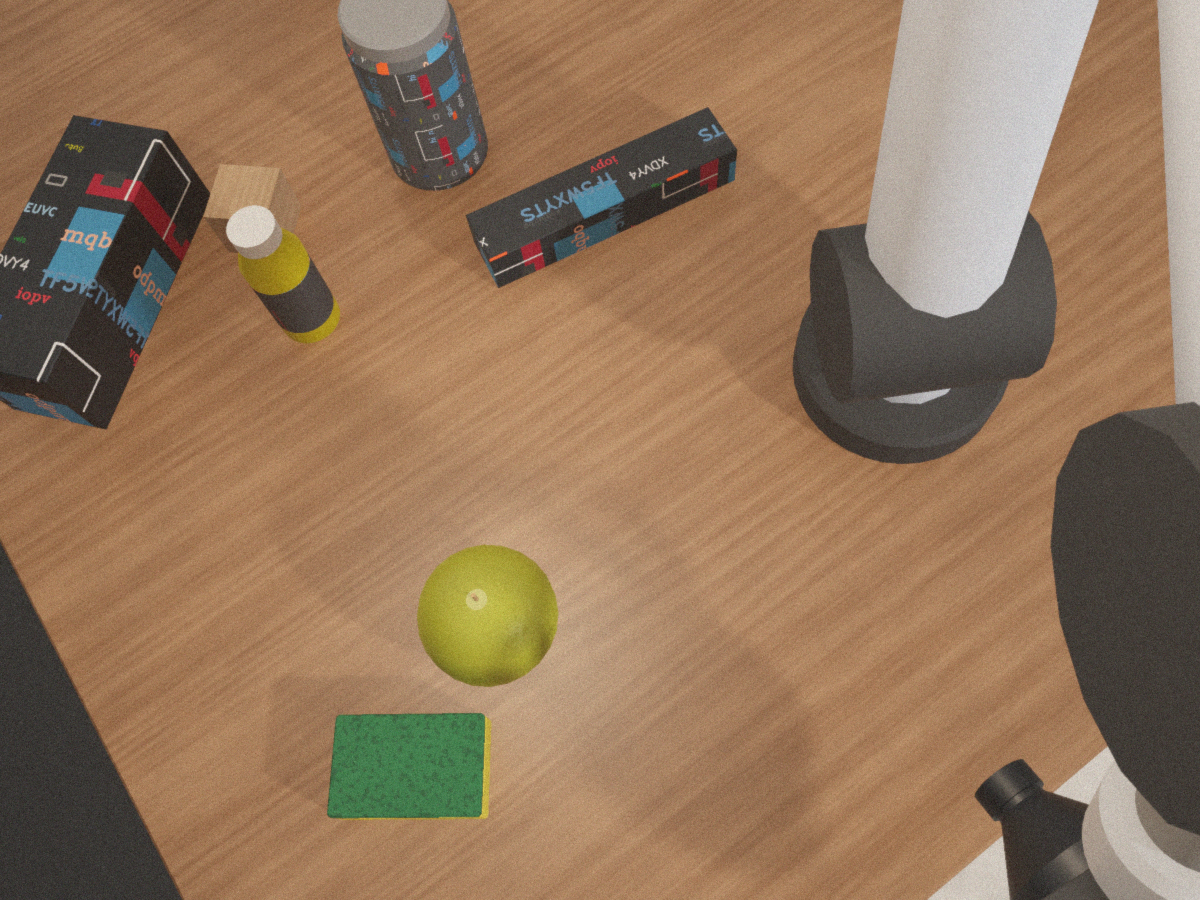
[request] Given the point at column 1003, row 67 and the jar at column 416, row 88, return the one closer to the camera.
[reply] the point at column 1003, row 67
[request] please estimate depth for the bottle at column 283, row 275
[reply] 25.6 inches
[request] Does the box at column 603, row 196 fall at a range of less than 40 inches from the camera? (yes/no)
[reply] yes
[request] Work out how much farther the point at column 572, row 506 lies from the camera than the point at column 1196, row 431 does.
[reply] 17.2 inches
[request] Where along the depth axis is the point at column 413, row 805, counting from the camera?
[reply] 22.7 inches
